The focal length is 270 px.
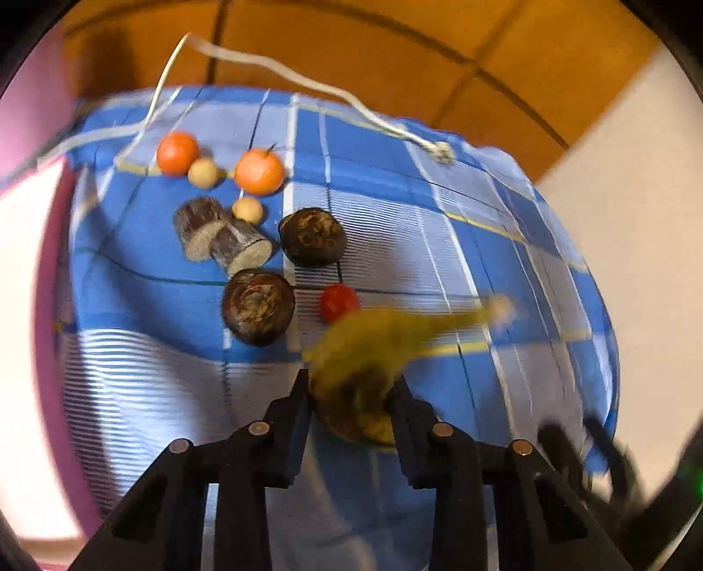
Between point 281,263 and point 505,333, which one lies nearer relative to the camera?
point 281,263

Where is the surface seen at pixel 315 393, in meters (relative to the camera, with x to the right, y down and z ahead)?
(-0.013, 0.034, 0.101)

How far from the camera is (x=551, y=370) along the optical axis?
241 millimetres

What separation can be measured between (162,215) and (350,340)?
17.0 cm

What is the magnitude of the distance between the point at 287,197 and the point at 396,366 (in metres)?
0.172

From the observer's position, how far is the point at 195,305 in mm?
143

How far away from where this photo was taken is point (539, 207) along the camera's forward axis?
448mm

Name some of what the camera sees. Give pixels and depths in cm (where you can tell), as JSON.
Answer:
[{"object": "banana", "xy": [373, 347], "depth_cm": 8.9}, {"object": "orange wood panel wall", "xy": [395, 44]}, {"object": "small red fruit", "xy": [338, 302], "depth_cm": 15.8}, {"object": "white power cord", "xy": [307, 84]}, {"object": "blue plaid cloth", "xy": [439, 229], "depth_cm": 26.1}]

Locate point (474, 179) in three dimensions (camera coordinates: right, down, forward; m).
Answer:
(0.198, -0.201, 0.362)

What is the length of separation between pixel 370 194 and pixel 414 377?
17.1cm

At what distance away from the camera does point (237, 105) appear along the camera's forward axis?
0.791ft

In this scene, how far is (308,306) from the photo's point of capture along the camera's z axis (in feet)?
0.564

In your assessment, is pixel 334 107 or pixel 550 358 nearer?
pixel 550 358

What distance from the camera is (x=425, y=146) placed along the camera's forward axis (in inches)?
13.14

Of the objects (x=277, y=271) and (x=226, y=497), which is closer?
(x=226, y=497)

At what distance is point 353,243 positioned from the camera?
0.210 meters

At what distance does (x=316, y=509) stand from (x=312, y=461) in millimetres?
28

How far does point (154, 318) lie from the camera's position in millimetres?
127
